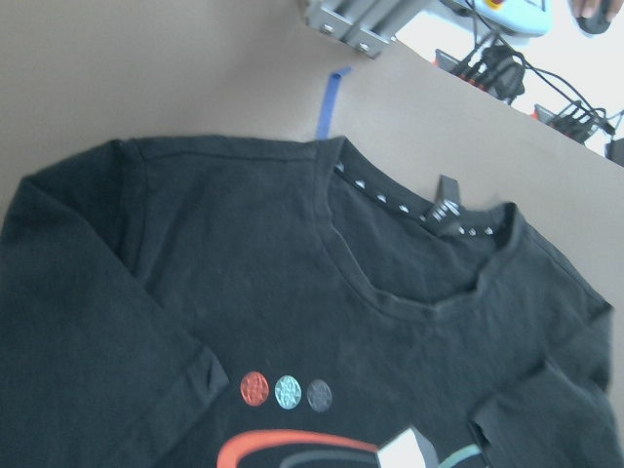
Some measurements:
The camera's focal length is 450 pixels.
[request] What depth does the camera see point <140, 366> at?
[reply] approx. 24.8 cm
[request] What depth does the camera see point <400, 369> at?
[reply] approx. 32.9 cm
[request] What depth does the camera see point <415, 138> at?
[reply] approx. 38.0 cm
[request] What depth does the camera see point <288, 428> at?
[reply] approx. 28.5 cm
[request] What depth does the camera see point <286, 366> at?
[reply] approx. 29.1 cm
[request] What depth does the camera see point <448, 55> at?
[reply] approx. 55.0 cm
